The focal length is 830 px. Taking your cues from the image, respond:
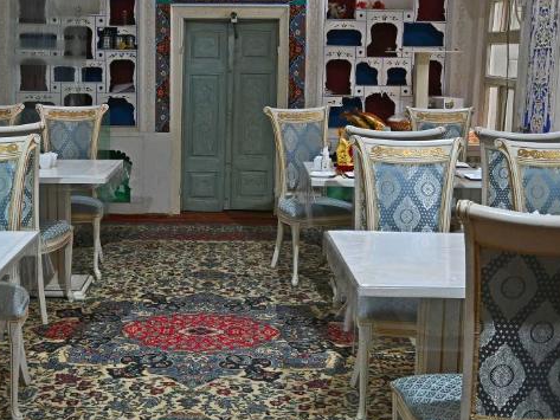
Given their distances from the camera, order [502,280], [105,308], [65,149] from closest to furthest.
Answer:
[502,280]
[105,308]
[65,149]

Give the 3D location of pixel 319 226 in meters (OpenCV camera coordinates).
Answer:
(0.24, 0.10, 5.21)

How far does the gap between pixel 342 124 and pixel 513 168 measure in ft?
13.5

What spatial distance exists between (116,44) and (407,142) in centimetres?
439

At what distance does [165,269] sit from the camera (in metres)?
5.54

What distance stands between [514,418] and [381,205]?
1567 millimetres

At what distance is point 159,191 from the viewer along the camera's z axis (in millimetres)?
7512

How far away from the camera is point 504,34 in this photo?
661 centimetres

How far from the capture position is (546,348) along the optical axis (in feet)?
6.55

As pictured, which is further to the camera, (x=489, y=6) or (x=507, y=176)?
(x=489, y=6)

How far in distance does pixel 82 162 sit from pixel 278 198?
4.38 feet

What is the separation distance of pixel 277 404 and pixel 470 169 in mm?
2202

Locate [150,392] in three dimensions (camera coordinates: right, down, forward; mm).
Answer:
(-543, 762, 3504)

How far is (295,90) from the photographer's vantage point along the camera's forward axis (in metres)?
7.40

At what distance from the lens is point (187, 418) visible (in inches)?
129

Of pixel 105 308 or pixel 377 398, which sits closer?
pixel 377 398

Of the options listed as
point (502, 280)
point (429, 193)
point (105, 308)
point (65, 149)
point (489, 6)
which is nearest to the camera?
point (502, 280)

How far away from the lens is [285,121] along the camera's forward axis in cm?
544

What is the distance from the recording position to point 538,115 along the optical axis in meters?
5.63

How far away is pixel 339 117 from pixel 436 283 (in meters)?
5.24

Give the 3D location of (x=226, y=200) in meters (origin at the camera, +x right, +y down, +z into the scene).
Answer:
(-0.50, -0.09, 7.71)

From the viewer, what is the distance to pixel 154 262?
226 inches

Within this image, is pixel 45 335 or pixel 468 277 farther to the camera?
pixel 45 335
